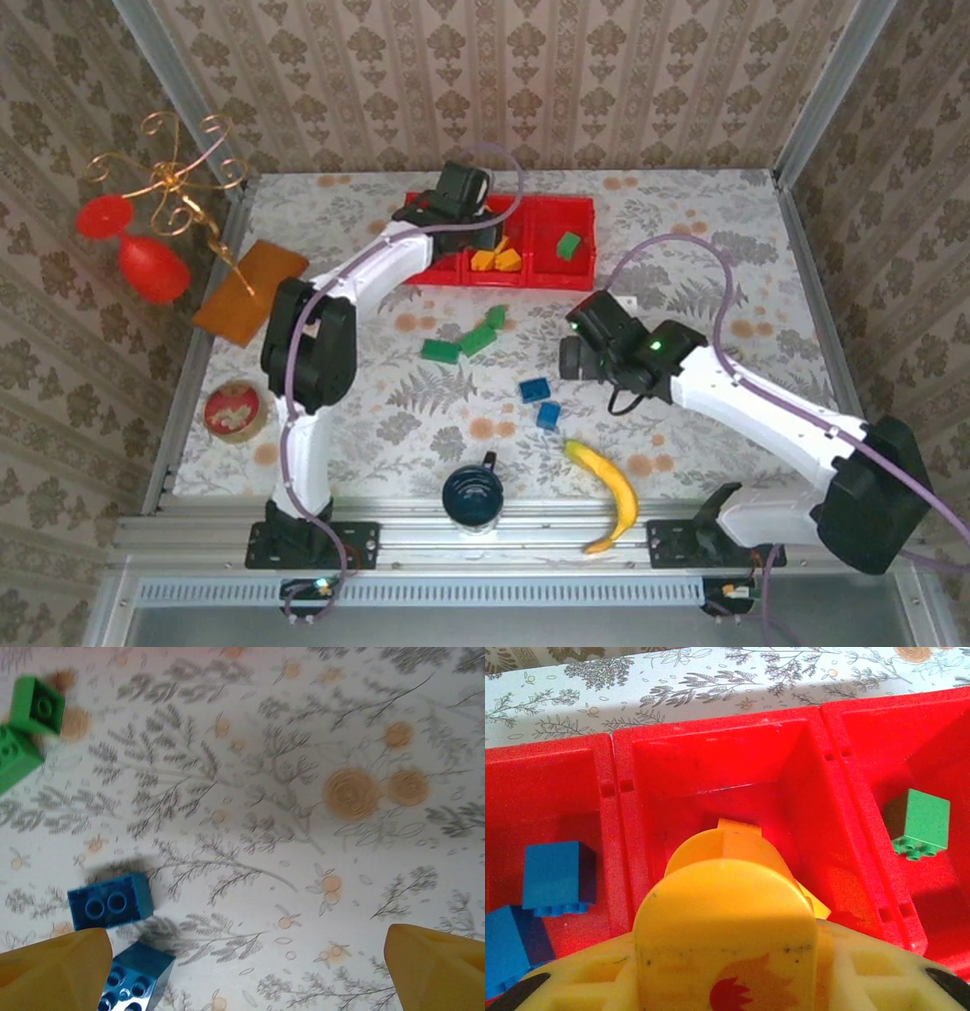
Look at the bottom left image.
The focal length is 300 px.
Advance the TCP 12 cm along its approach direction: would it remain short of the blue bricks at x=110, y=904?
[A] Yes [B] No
[B]
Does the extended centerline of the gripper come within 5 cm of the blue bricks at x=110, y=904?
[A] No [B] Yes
[A]
